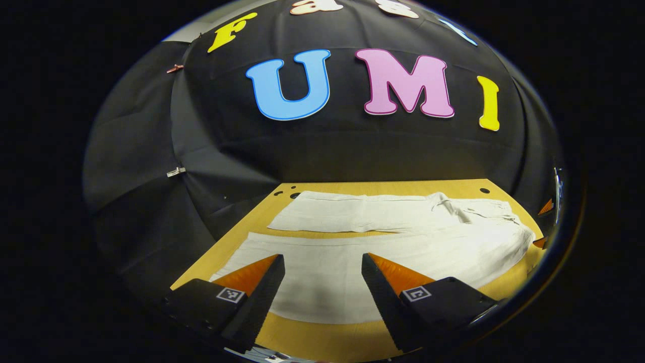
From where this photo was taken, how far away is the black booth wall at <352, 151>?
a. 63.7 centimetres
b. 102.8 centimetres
a
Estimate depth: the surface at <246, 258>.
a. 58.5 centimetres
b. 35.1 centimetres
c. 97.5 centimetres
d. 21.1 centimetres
b
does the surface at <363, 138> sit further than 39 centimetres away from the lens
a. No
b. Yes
b
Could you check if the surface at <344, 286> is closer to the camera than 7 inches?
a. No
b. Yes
a
